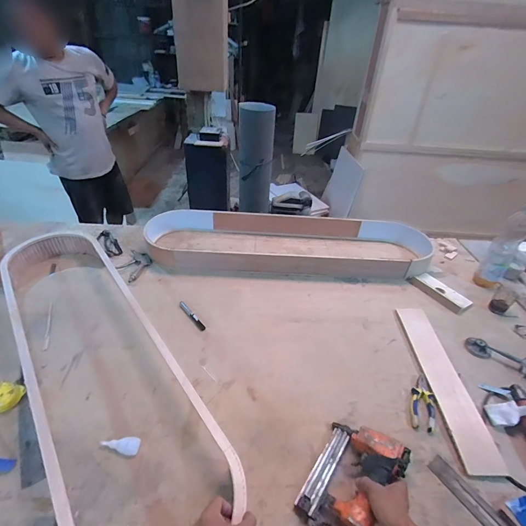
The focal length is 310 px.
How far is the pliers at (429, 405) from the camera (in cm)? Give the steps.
Edge pixels: (419, 375), (419, 427)
Physical size parallel to the image plane ≈ 13.8 cm
Size in the image = 427 − 375 = 52 px
Depth = focal length × physical size / size in the image = 310 × 13.8 / 52 = 82.3 cm
